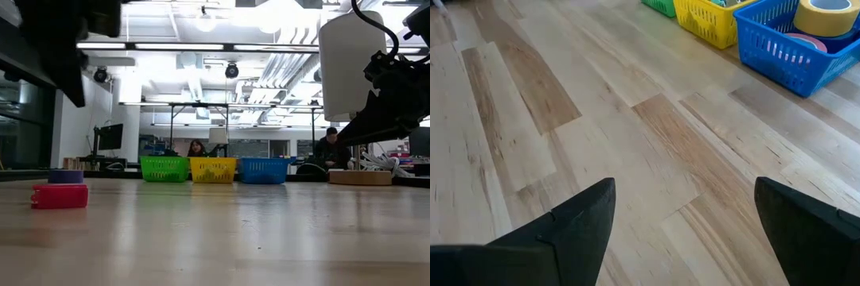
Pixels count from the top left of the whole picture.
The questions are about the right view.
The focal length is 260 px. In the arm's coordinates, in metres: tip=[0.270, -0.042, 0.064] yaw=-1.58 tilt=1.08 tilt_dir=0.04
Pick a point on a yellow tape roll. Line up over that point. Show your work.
Yellow tape roll: pixel (827, 14)
Spot straight below the gripper: (693, 250)
Offset right in the picture ≈ 0.154 m
Offset up in the picture ≈ 0.216 m
Picture right, in the arm's axes = (cos(yaw), sin(yaw)) = (cos(-1.58), sin(-1.58)) = (-0.009, -1.000)
Picture up, in the arm's axes = (-sin(yaw), cos(yaw)) = (1.000, -0.009)
Move = offset right × picture right + offset up × picture up = 0.154 × (-0.009, -1.000) + 0.216 × (1.000, -0.009) = (0.215, -0.156) m
Goal = tip + move = (0.270, -0.042) + (0.215, -0.156) = (0.485, -0.198) m
Distance to move = √(0.215² + (-0.156)²) = 0.266 m
Lined up already (within 0.02 m)? 0.266 ≥ 0.02, so no
